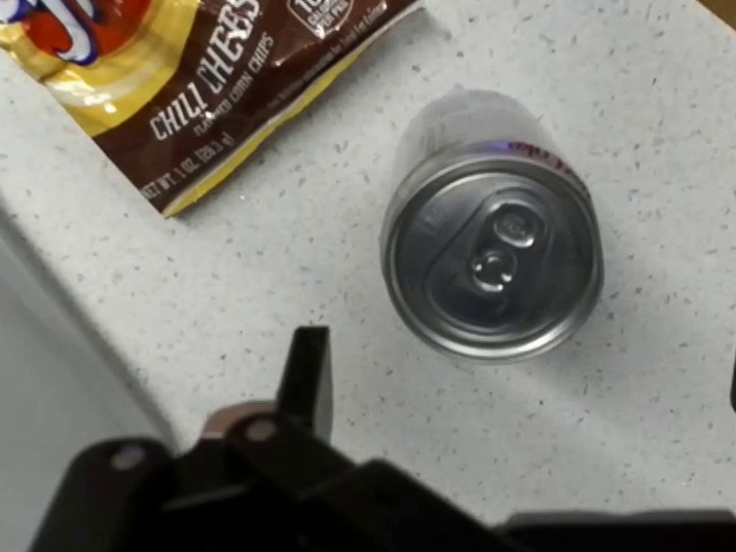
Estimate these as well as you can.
Check whether the distance from the camera to the spot at pixel [593, 159] is below 0.5 meters. yes
Check whether the distance from the camera to the spot at pixel [139, 350] is below 0.66 meters. yes
Check whether the distance from the camera to the spot at pixel [149, 120] is below 0.5 meters. yes
Check whether the distance from the camera to the spot at pixel [377, 179] is below 0.57 meters. yes
Check whether the distance from the camera to the spot at pixel [675, 19] is below 0.41 meters. yes
Check whether the distance from the camera to the spot at pixel [668, 114] is below 0.1 meters. no
